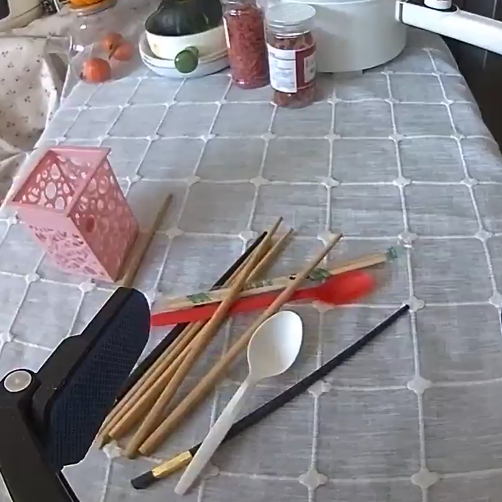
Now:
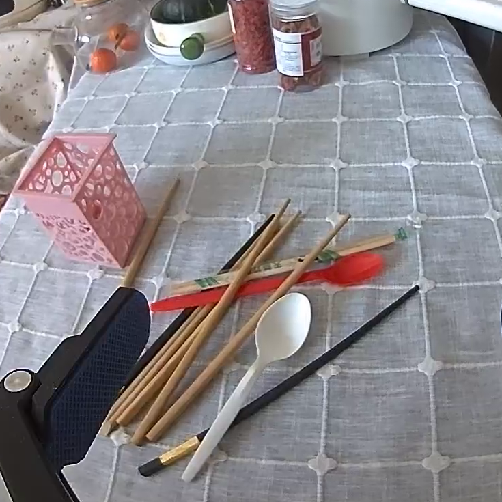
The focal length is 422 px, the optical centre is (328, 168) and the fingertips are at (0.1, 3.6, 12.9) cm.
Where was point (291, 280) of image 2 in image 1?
[283, 297]
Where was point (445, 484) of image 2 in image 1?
[434, 499]
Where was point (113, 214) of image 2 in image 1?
[106, 228]
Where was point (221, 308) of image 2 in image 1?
[213, 324]
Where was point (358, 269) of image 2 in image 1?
[349, 288]
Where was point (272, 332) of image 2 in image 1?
[264, 349]
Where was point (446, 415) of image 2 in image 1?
[434, 433]
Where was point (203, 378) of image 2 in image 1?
[195, 393]
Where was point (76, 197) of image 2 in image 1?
[70, 211]
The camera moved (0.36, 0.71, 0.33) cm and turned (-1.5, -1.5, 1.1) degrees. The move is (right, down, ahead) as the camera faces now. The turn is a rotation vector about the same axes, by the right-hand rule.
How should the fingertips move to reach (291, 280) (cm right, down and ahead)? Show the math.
Same point in image 1: (283, 297)
Lens distortion: small
Corrected for the turn = (283, 297) rotated by (1.5, 1.5, -1.1) degrees = (297, 285)
Parallax in x = 297 − 291 = 6 px, too small to triangulate
Estimated depth ≈ 30.8 cm
Right of the camera ≈ -2.8 cm
Down from the camera ≈ 8.3 cm
Offset = (right, down, depth) − fingertips = (-2.8, 8.3, 30.8) − (0.1, 3.6, 12.9) = (-2.9, 4.7, 17.9) cm
Would closing now pinch that exact spot? no
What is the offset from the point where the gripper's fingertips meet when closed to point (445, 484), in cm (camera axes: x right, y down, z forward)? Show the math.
Same point in image 1: (434, 499)
Lens distortion: too large to triangulate
Estimated depth ≈ 19.9 cm
Right of the camera ≈ 7.2 cm
Down from the camera ≈ 19.5 cm
Offset = (right, down, depth) − fingertips = (7.2, 19.5, 19.9) − (0.1, 3.6, 12.9) = (7.1, 15.9, 7.0) cm
Would closing now pinch that exact spot? no
